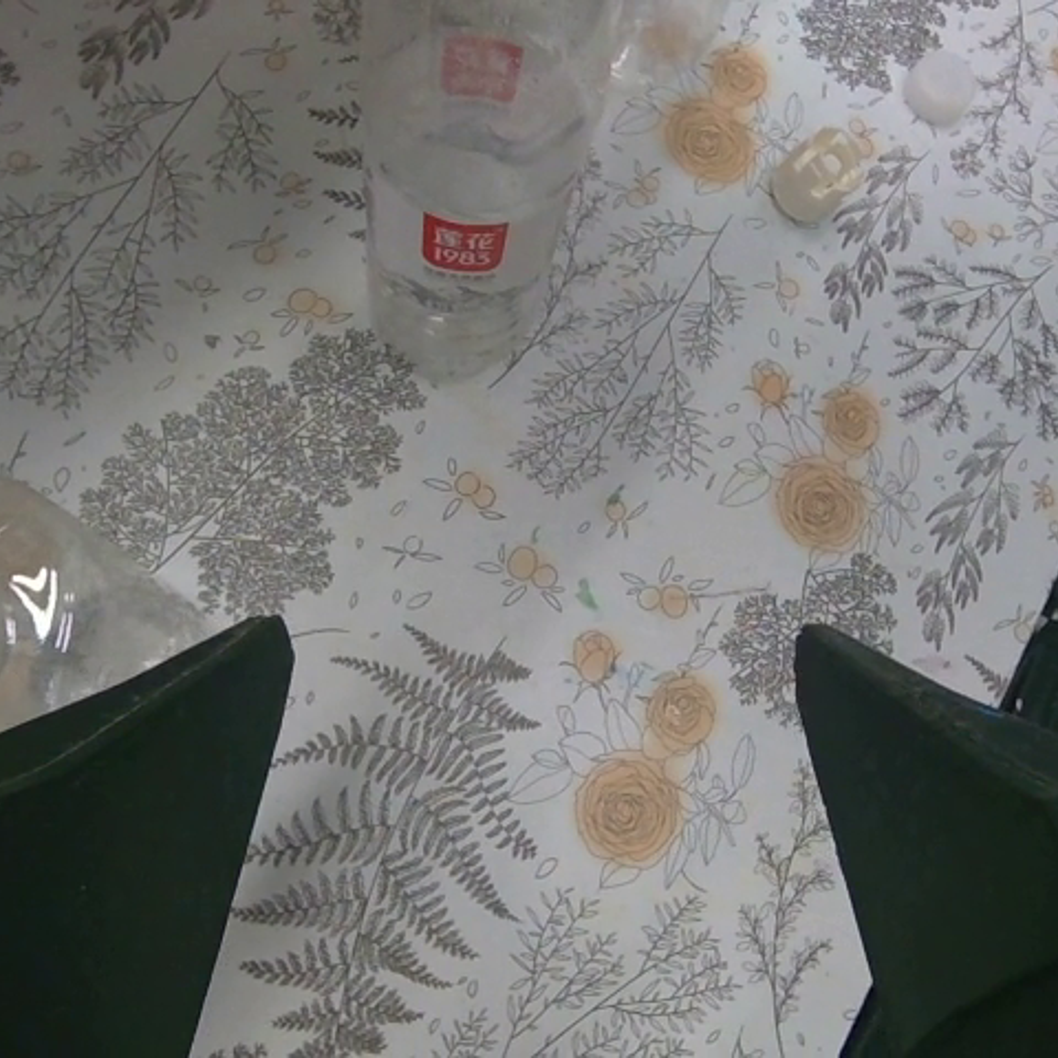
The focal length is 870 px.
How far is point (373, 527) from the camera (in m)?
0.32
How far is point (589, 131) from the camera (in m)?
0.24
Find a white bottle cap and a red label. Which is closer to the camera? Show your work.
White bottle cap: at (940, 89), depth ≈ 42.1 cm
Red label: at (479, 65), depth ≈ 19.8 cm
Comparison: 19.8 < 42.1
Closer: red label
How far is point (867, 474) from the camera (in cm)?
36.6
